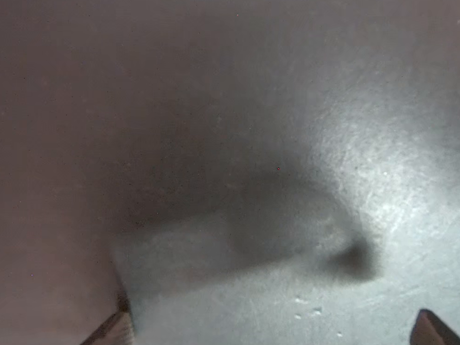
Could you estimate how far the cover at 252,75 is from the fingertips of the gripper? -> 2.8 in.
